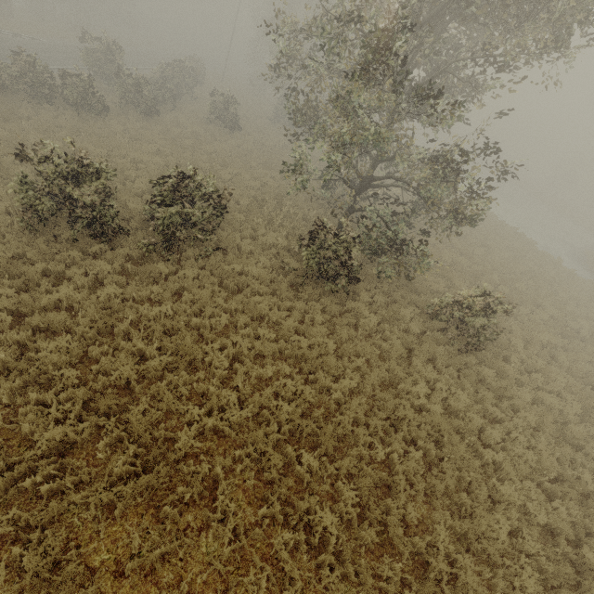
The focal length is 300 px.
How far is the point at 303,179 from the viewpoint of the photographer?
1059 cm

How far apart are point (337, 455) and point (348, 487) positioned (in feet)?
2.75

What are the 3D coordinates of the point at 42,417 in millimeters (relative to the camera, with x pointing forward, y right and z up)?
(5812, -4986, -2352)

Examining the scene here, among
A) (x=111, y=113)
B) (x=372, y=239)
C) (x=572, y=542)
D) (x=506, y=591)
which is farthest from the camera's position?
(x=111, y=113)

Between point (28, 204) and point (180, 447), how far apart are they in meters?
8.26

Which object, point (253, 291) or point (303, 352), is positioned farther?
point (253, 291)

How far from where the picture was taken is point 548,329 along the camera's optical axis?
14656 millimetres

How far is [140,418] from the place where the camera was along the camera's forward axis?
596 centimetres

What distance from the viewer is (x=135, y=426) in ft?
19.7

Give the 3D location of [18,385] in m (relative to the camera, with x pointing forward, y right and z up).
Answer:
(6.06, -5.69, -1.81)

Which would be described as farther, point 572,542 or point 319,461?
point 572,542

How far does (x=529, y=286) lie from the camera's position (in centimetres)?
1781

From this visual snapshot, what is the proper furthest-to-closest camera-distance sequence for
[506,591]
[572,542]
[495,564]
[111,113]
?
[111,113] → [572,542] → [495,564] → [506,591]

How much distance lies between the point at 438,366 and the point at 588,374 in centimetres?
737

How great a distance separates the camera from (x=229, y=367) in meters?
8.11

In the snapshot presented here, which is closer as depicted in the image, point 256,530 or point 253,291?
point 256,530

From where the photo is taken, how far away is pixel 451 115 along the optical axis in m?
7.38

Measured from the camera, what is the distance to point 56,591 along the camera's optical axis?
14.4 feet

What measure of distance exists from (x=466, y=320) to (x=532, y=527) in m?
5.97

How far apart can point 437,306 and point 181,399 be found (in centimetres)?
992

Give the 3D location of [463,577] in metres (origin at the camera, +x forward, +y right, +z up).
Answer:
(5.61, 3.15, -5.30)

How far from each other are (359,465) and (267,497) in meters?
2.25
